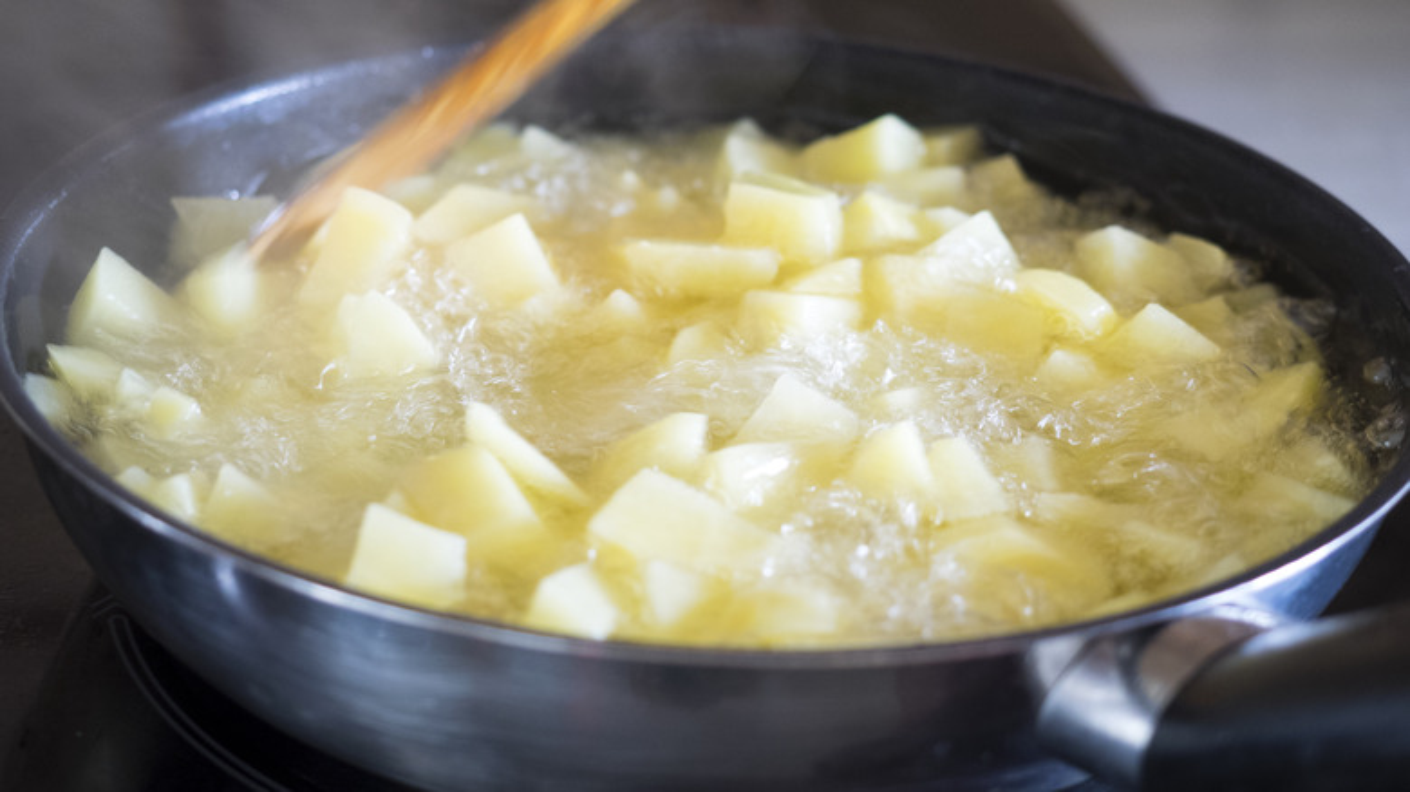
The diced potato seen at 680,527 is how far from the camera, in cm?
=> 34.9
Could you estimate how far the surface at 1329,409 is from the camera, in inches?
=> 16.9
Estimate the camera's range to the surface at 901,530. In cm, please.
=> 36.9
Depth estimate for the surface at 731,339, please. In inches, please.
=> 17.3
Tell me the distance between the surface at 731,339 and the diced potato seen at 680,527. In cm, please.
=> 9.9
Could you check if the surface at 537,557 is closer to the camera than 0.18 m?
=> No
